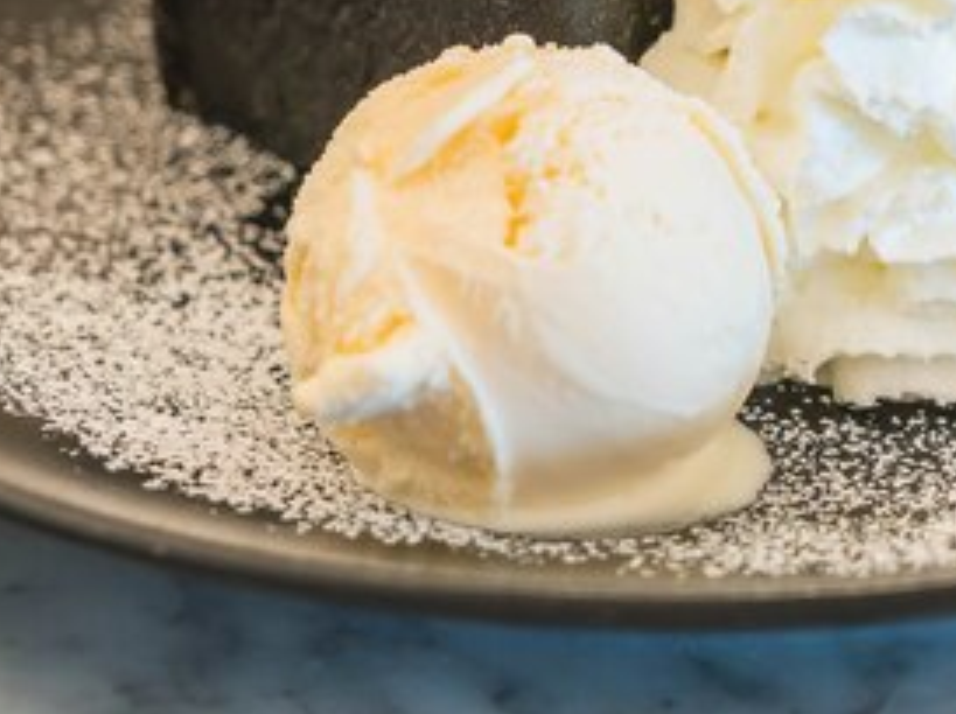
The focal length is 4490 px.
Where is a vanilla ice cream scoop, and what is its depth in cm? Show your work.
Position in the image: (537, 295)
Endpoints: (337, 127), (761, 484)
Size in the image = sqrt((761 - 337)**2 + (484 - 127)**2) = 554 px
Real size ~ 5.6 cm
Depth = focal length * real size / size in the image = 4490 * 5.6 / 554 = 45.4 cm
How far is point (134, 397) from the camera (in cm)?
47.5
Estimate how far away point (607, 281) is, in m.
0.452
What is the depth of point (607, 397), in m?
0.450
